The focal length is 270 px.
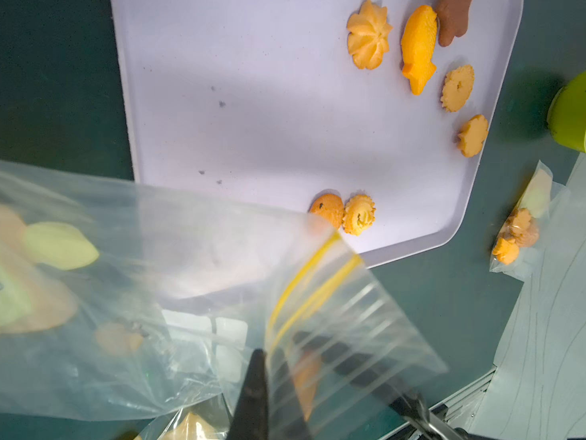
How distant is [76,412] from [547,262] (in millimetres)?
832

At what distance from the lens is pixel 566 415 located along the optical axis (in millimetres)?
634

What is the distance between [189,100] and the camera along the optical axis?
6.52 inches

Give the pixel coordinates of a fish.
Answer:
(418,46)

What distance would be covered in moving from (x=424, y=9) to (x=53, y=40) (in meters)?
0.261

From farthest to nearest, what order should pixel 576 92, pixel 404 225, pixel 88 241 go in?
1. pixel 576 92
2. pixel 404 225
3. pixel 88 241

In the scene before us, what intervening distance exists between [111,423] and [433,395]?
0.583 meters

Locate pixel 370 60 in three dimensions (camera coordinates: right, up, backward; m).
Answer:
(0.061, 0.120, -0.220)

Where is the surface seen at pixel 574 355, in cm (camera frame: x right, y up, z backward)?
(56.9, -25.8, -61.6)

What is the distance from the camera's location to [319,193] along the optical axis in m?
0.248

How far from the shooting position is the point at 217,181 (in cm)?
19.3

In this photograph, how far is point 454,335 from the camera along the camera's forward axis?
0.525 meters

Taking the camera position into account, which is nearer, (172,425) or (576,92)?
(172,425)

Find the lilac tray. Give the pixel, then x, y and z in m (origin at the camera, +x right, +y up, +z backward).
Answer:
(260, 88), at (-0.024, 0.087, -0.188)

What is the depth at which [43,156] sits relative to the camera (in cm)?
13.6

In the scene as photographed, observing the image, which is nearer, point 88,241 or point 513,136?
point 88,241

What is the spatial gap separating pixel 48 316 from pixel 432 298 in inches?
18.15

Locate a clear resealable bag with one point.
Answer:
(94,275)

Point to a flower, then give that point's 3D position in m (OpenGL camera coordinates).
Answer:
(369,34), at (0.057, 0.134, -0.211)

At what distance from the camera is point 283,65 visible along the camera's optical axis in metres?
0.191

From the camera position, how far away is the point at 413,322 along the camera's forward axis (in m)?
0.426
